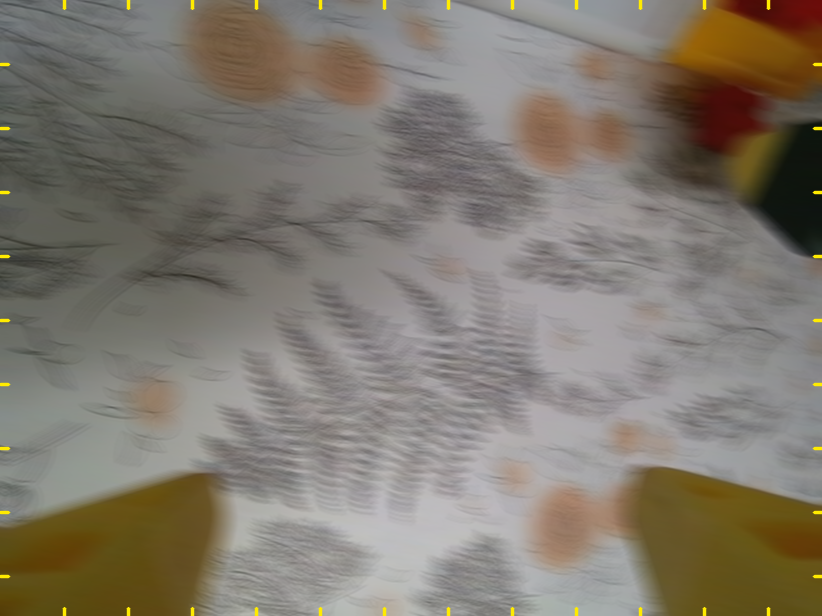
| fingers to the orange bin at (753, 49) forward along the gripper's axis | 22.9 cm |
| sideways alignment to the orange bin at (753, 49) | Right: 17.7 cm |
